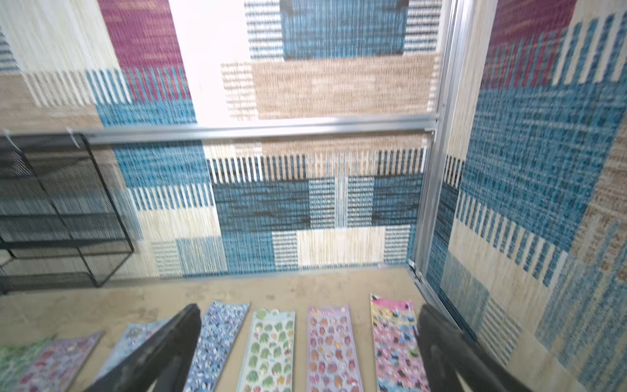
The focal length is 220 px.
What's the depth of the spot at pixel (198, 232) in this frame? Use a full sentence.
From the lens, the spot at pixel (198, 232) is about 24.4 inches away.
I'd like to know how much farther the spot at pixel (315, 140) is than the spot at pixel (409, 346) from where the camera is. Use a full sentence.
Behind the spot at pixel (409, 346), at a greater camera distance, sits the spot at pixel (315, 140), by 4.3 inches.
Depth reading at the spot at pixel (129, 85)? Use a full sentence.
The spot at pixel (129, 85) lies at roughly 18.6 inches from the camera.
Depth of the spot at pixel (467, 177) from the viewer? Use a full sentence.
From the lens, the spot at pixel (467, 177) is about 17.5 inches away.
